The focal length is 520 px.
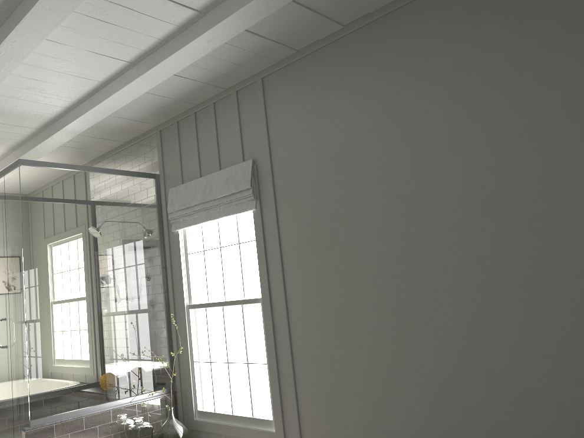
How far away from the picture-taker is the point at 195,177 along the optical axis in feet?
13.9

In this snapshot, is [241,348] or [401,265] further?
[241,348]

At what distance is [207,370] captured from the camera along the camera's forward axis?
13.4ft

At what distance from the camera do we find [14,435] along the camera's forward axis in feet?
11.9

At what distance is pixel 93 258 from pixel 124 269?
0.28m

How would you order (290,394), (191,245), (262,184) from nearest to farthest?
1. (290,394)
2. (262,184)
3. (191,245)

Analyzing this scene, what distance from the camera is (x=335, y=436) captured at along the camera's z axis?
3236 millimetres

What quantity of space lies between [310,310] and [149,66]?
1.88 m

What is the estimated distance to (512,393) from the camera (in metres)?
2.56

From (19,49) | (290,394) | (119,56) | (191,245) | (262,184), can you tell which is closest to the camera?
(19,49)

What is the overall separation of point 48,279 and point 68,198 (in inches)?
25.8

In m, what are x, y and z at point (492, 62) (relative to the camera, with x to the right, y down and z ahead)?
(1.00, -0.78, 2.68)

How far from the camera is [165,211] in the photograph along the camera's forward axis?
14.7ft

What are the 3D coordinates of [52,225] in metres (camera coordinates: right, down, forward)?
(-1.80, 0.05, 3.81)

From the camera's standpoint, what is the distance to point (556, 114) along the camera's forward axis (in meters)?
2.49

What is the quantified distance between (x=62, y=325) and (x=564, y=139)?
3.40 meters

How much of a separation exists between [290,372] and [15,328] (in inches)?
80.2

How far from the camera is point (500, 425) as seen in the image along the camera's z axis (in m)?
2.60

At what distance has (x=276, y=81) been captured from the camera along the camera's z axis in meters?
3.66

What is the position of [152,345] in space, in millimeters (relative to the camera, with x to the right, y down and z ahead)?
(-1164, 1057, 4275)

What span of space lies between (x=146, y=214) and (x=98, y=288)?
2.59 ft

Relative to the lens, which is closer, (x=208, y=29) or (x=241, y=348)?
(x=208, y=29)

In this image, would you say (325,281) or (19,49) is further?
(325,281)
